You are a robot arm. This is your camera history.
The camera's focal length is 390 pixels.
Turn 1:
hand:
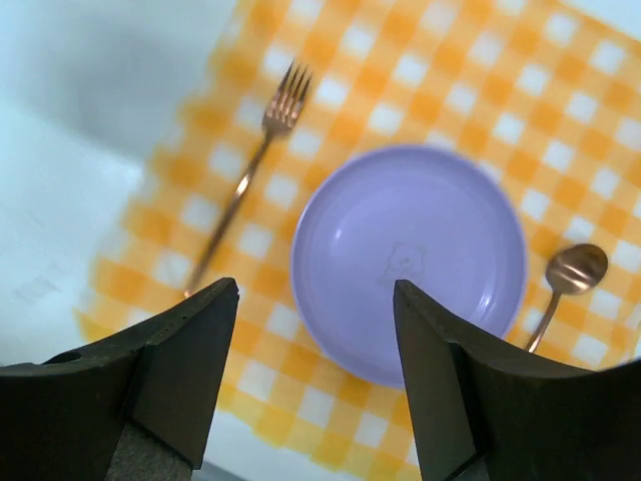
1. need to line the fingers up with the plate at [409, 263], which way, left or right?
right
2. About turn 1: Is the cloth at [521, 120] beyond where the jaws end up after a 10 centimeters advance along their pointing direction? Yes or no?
yes
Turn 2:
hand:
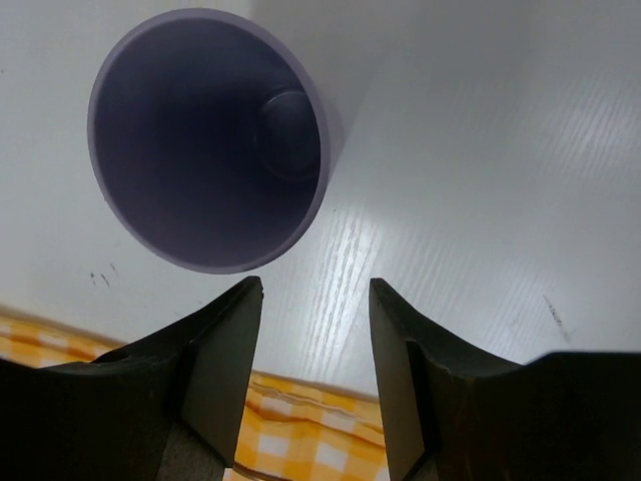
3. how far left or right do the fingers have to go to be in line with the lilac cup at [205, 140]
left: 5.9 centimeters
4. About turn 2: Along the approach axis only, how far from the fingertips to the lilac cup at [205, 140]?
8.8 centimeters
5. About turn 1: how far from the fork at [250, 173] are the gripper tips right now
19.3 centimeters
